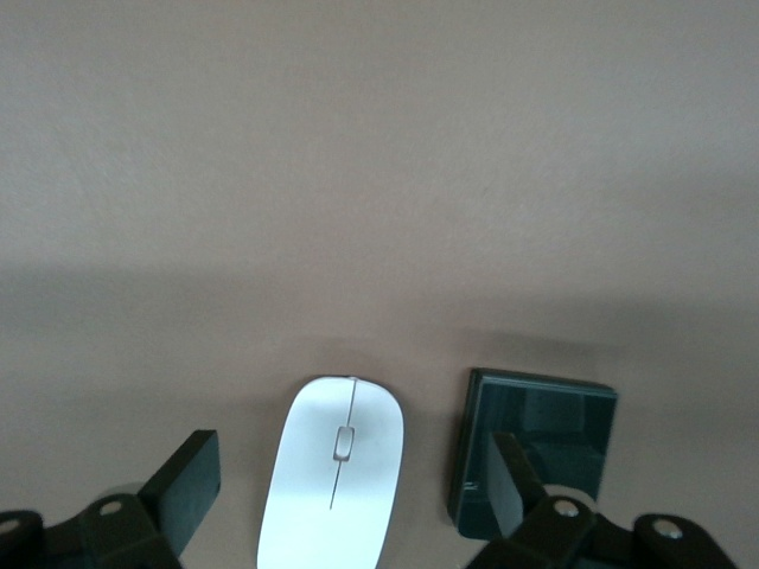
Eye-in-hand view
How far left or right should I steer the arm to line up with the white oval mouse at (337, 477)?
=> 10 mm left
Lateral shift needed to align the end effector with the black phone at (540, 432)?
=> 83 mm right
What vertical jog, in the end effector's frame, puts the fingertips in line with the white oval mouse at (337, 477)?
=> 23 mm down
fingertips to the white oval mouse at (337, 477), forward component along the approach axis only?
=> 35 mm
